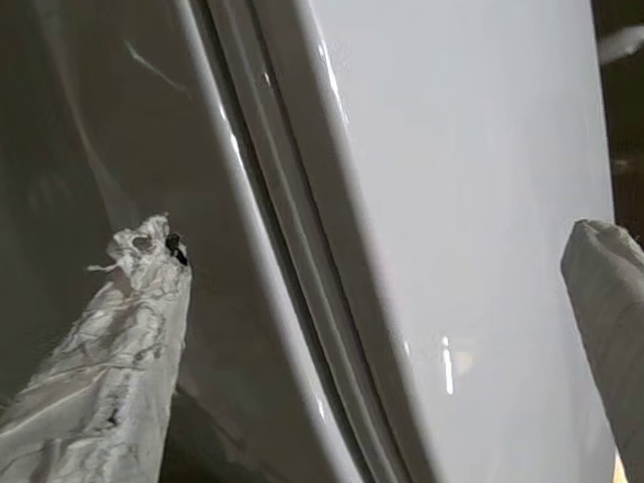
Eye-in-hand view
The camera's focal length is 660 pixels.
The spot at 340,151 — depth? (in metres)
0.224

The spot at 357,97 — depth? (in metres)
0.231

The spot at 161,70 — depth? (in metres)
0.232

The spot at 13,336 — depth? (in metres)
0.483

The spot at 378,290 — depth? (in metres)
0.239

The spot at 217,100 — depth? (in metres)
0.224

